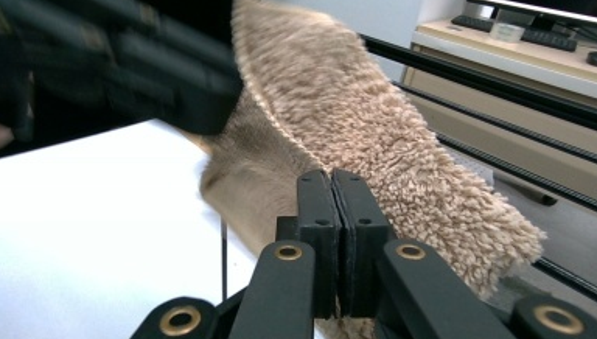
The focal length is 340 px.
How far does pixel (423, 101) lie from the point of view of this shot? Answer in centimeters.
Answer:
136.5 centimetres
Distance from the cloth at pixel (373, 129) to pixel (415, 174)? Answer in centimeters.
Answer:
2.9 centimetres
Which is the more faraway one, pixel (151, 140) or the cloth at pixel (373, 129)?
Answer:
Pixel (151, 140)
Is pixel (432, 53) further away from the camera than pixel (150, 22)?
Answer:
Yes
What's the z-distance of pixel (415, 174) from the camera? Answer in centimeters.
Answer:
13.0 centimetres
